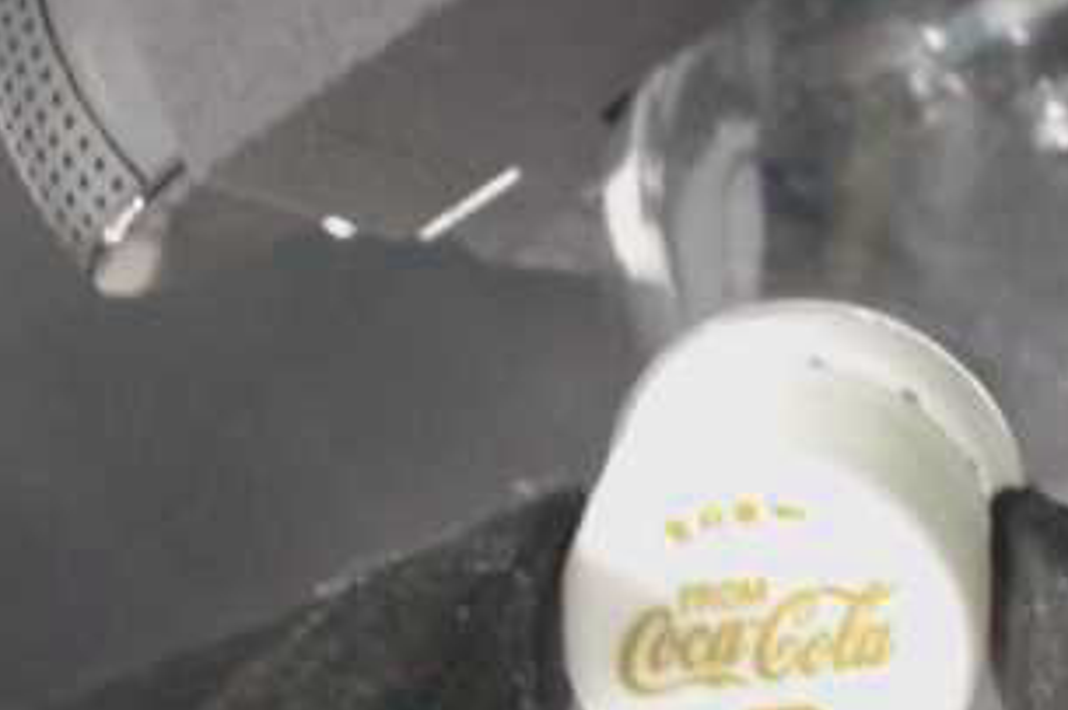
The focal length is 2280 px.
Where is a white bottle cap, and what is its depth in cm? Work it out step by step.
Location: (772, 652)
Endpoints: (583, 511), (987, 612)
Size in pixels = sqrt((987 - 583)^2 + (612 - 511)^2) = 416 px
True size ≈ 3.1 cm
Distance from the camera = focal length * true size / size in pixels = 2280 * 3.1 / 416 = 17.0 cm
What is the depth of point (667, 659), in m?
0.170
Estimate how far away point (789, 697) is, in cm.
17.1
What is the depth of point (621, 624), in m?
0.169
